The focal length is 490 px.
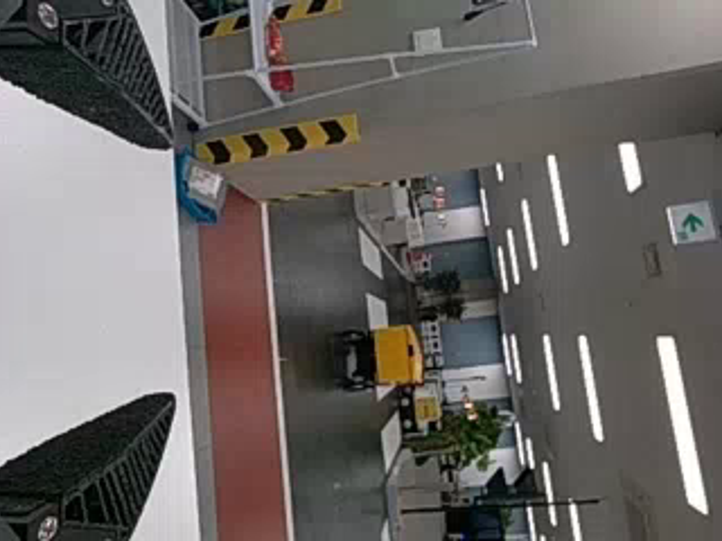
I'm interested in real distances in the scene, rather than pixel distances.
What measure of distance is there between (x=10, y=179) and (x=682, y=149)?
3608mm

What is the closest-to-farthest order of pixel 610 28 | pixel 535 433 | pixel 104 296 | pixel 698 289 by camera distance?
pixel 104 296 → pixel 610 28 → pixel 698 289 → pixel 535 433

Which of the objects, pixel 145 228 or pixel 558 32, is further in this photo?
pixel 558 32

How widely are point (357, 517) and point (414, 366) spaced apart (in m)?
1.494

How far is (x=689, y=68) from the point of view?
6.408ft

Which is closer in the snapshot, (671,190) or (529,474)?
(671,190)

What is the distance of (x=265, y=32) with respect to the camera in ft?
6.819

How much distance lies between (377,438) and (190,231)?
465.3cm

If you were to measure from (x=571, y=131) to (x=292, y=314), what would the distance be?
216.9cm

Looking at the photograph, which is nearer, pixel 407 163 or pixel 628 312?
pixel 407 163

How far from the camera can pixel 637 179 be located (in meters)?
3.751

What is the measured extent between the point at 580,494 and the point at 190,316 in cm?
723.1

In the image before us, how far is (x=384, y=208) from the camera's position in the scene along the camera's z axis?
7458 mm

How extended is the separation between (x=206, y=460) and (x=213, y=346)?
19.96 inches

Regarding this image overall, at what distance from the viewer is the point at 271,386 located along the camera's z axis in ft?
9.737

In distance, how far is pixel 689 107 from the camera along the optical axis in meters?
2.295

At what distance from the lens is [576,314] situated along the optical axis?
20.338 ft

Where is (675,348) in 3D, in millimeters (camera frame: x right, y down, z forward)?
(2303, 570, 3524)

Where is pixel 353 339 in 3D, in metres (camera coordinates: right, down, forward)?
(-0.077, 0.681, 4.861)

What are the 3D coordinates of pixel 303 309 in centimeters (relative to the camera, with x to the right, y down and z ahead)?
(-44.6, 30.7, 382.2)

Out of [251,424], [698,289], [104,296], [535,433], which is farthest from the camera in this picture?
[535,433]

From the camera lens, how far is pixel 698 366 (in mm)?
3212

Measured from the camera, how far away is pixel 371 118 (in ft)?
7.198
